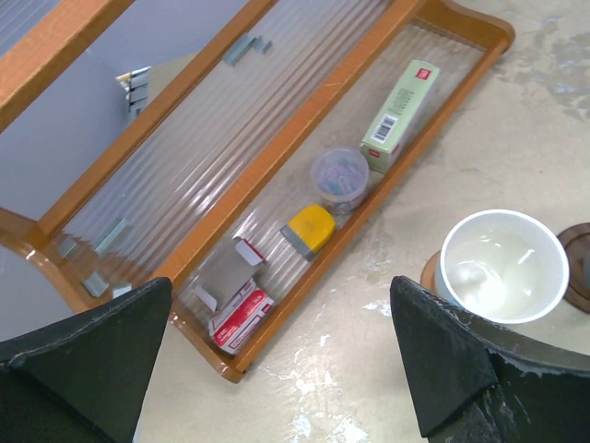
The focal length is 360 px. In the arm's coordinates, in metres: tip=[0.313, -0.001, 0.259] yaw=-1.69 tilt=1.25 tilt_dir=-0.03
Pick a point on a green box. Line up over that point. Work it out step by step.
Green box: pixel (385, 137)
Spot straight below the gripper: (350, 341)
Error right in the picture ≈ 0.056 m
Error up in the picture ≈ 0.192 m
Picture right, in the arm's axes = (cos(yaw), sin(yaw)) = (cos(-1.69), sin(-1.69)) = (-0.119, -0.993)
Picture up, in the arm's axes = (-sin(yaw), cos(yaw)) = (0.993, -0.119)
Move = error right * picture right + error up * picture up = 0.056 * (-0.119, -0.993) + 0.192 * (0.993, -0.119) = (0.184, -0.078) m
Target = tip + move = (0.313, -0.001) + (0.184, -0.078) = (0.497, -0.079) m
Length of the move = sqrt(0.184^2 + (-0.078)^2) = 0.200 m
Lined up already (within 0.02 m)? 0.200 >= 0.02, so no
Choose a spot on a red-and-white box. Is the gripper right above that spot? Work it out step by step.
Red-and-white box: pixel (236, 322)
Spot straight below the gripper: (350, 341)
Error right in the picture ≈ -0.106 m
Error up in the picture ≈ 0.017 m
Picture right, in the arm's axes = (cos(yaw), sin(yaw)) = (cos(-1.69), sin(-1.69)) = (-0.119, -0.993)
Picture up, in the arm's axes = (-sin(yaw), cos(yaw)) = (0.993, -0.119)
Move = error right * picture right + error up * picture up = -0.106 * (-0.119, -0.993) + 0.017 * (0.993, -0.119) = (0.029, 0.103) m
Target = tip + move = (0.313, -0.001) + (0.029, 0.103) = (0.342, 0.102) m
Length of the move = sqrt(0.029^2 + 0.103^2) = 0.107 m
Lined up (within 0.02 m)? 0.107 >= 0.02, so no
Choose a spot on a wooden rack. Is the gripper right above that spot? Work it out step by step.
Wooden rack: pixel (474, 37)
Spot straight below the gripper: (350, 341)
Error right in the picture ≈ 0.176 m
Error up in the picture ≈ 0.346 m
Picture right, in the arm's axes = (cos(yaw), sin(yaw)) = (cos(-1.69), sin(-1.69)) = (-0.119, -0.993)
Picture up, in the arm's axes = (-sin(yaw), cos(yaw)) = (0.993, -0.119)
Move = error right * picture right + error up * picture up = 0.176 * (-0.119, -0.993) + 0.346 * (0.993, -0.119) = (0.323, -0.216) m
Target = tip + move = (0.313, -0.001) + (0.323, -0.216) = (0.636, -0.217) m
Length of the move = sqrt(0.323^2 + (-0.216)^2) = 0.389 m
Lined up (within 0.02 m)? 0.389 >= 0.02, so no
